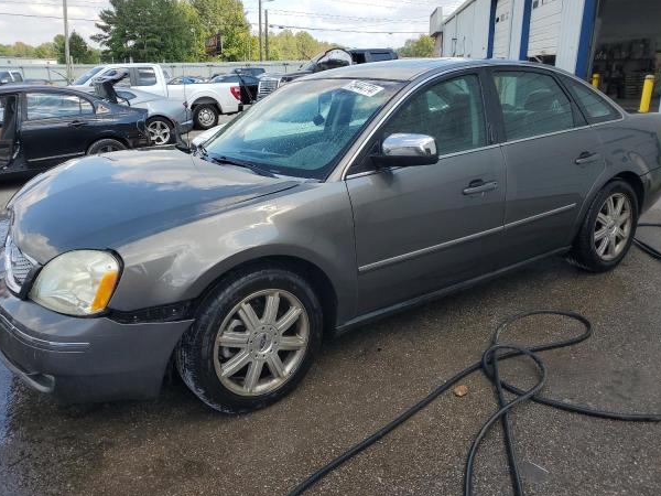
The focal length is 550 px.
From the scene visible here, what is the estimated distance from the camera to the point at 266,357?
257cm

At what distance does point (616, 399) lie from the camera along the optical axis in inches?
105

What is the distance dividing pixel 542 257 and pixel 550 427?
5.13 feet

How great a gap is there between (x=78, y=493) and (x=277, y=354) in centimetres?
97

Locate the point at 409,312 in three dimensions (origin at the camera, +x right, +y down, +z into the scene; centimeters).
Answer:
(51, 42, 362)

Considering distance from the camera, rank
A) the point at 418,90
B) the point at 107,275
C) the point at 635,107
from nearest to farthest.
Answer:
the point at 107,275
the point at 418,90
the point at 635,107

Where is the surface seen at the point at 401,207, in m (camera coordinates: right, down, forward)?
(0.37, -0.21, 2.86)

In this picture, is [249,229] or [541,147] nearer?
[249,229]

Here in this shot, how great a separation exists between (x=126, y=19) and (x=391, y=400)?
246 feet

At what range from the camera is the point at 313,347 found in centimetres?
274

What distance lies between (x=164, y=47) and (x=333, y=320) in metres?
73.5

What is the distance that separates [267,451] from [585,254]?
2.79 metres

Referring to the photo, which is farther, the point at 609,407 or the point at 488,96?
the point at 488,96

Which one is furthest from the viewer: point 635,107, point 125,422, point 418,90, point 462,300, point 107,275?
point 635,107

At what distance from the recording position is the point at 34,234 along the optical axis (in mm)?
2421

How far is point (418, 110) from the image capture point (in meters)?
3.04

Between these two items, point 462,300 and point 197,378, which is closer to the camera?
point 197,378

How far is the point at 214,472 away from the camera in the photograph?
224 centimetres

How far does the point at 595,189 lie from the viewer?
382 centimetres

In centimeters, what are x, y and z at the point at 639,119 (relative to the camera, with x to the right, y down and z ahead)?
(230, -96, 416)

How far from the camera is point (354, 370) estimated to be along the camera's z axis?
117 inches

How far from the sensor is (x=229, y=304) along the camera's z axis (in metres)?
2.38

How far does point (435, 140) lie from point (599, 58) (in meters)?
23.3
